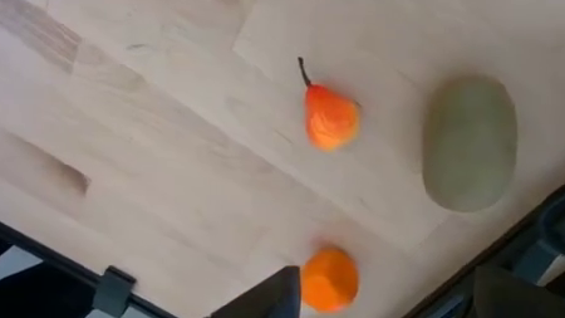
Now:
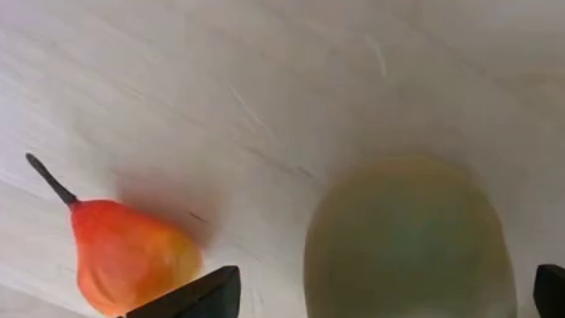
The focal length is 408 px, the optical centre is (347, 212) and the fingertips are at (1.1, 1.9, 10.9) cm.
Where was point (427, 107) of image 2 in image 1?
[488, 54]
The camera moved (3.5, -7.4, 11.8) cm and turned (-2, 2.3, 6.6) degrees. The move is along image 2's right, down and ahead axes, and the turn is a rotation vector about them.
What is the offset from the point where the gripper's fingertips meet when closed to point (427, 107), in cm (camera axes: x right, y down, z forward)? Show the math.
Match in image 1: (488, 54)
Lens distortion: small
Without the rotation = (488, 54) rotated by (2, -2.3, -6.6) degrees = (452, 25)
Disparity in y = 25 - 107 = -82 px
Pixels from centre = 25 - 212 = -187 px
Depth = (focal length × move down - pixels from centre × move ahead) / disparity = (408 × (-7.4) - (-187) × 11.8) / (-82) = (-3019.2 - (-2206.6)) / (-82) = -812.6 / (-82) = 9.9 cm
Right of the camera = (x - centre x) × depth / focal length = (427 - 347) × 9.9 / 408 = 1.9 cm
Down from the camera = (y - centre y) × depth / focal length = (107 - 212) × 9.9 / 408 = -2.5 cm
Offset = (right, down, depth) - fingertips = (1.9, -2.5, 9.9) - (1.1, 1.9, 10.9) = (0.8, -4.4, -1.0) cm
Is that point where the fingertips would close? no
